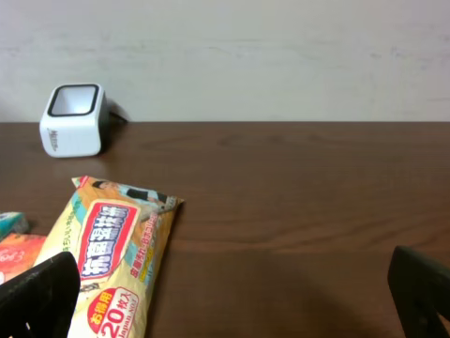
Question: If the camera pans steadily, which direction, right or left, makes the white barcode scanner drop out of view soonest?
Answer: right

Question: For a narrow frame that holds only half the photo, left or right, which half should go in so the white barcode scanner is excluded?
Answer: right

